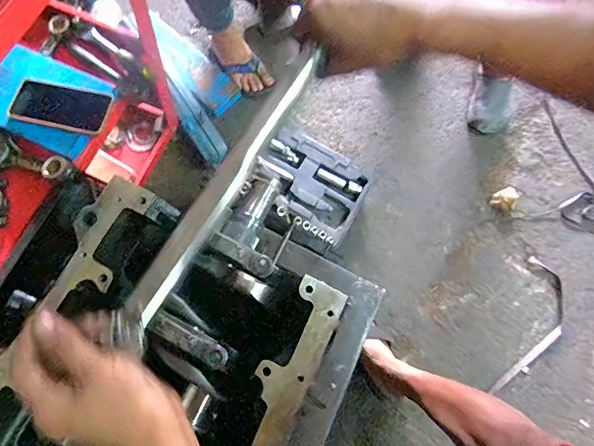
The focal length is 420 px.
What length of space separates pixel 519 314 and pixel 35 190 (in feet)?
3.814

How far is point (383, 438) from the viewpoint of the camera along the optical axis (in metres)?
1.060

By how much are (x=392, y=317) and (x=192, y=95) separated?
0.782m

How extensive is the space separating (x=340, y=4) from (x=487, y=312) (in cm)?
102.2

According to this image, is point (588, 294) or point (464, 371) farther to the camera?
point (588, 294)

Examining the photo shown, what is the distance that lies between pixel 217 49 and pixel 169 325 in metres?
1.014

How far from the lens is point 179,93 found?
3.522ft

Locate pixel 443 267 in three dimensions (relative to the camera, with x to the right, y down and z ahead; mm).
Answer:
(380, 114, 1167)

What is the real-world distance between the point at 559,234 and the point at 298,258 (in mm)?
867

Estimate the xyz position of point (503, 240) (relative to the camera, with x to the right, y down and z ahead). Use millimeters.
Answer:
(555, 42, 1217)

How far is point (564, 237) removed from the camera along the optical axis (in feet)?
4.131

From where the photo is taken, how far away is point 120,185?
17.26 inches

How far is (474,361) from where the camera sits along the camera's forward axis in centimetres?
110.4

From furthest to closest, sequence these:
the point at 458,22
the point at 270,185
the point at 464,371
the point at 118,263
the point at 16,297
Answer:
the point at 464,371 → the point at 16,297 → the point at 270,185 → the point at 118,263 → the point at 458,22

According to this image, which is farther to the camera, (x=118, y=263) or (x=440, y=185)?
(x=440, y=185)

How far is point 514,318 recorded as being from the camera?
116.0 cm

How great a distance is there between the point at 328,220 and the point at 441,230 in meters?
0.312

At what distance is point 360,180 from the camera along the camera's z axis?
3.764 ft

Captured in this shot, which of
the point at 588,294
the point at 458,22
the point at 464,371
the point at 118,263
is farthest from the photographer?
the point at 588,294

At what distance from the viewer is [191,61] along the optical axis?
116.7 cm

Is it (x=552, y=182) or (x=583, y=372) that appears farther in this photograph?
(x=552, y=182)

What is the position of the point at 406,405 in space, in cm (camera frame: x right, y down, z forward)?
(25.3, 42.8, 106.2)

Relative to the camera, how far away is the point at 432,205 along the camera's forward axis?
3.878ft
